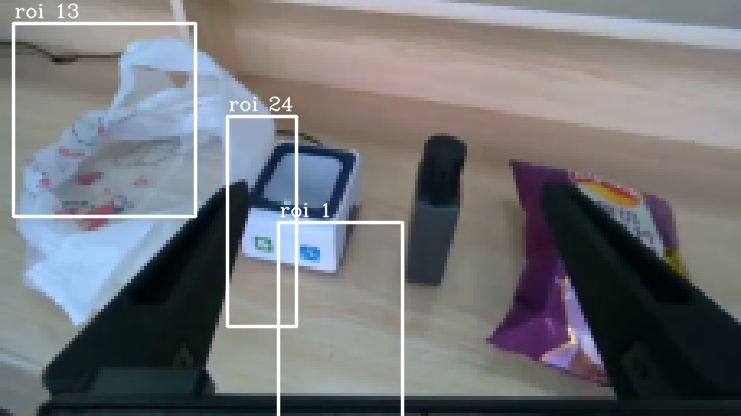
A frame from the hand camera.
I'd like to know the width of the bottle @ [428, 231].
35 mm

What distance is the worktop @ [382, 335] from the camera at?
331 mm

